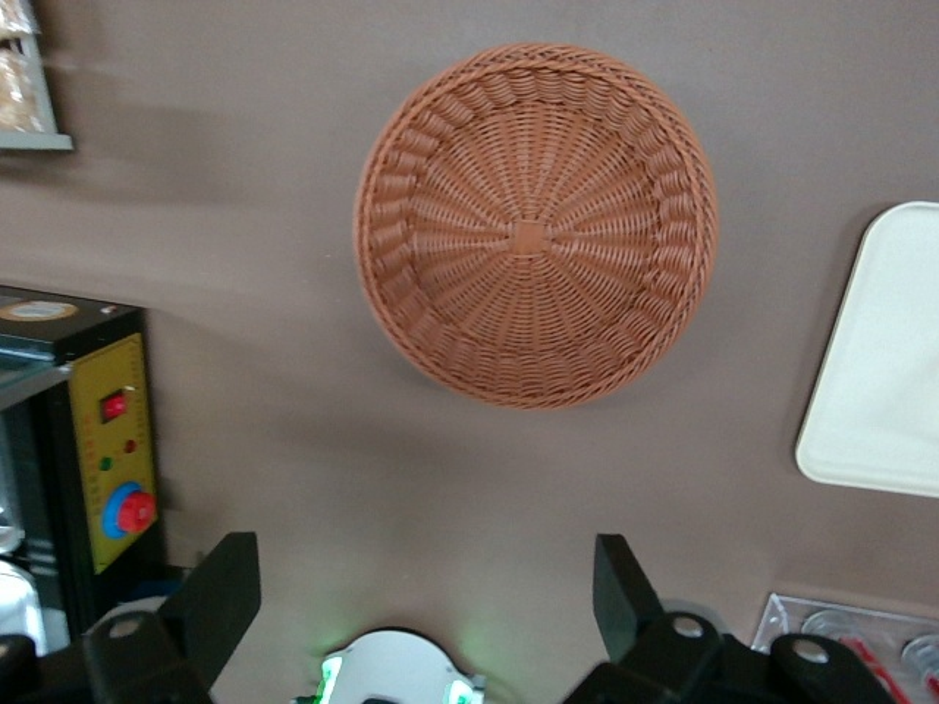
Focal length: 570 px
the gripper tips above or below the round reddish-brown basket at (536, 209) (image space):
Below.
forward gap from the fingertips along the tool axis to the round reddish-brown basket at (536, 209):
0.356m.
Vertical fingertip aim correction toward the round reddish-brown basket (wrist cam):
Up.
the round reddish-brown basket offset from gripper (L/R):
Right 0.069m.
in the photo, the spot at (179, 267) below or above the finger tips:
Above.
